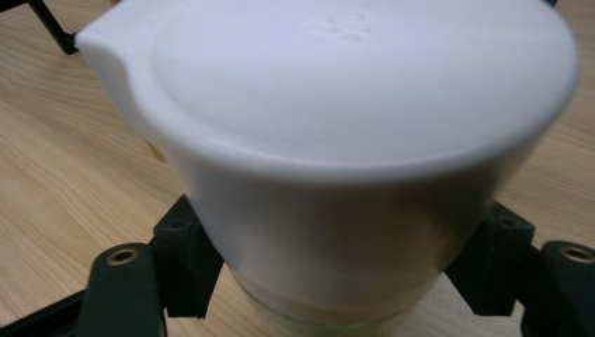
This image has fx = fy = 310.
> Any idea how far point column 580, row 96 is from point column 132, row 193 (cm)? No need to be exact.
I get 32 cm.
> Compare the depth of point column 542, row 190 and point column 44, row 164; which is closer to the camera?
Point column 542, row 190 is in front.
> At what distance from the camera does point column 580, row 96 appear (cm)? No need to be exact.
I'd say 22 cm.
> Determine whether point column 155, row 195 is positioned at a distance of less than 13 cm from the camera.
no
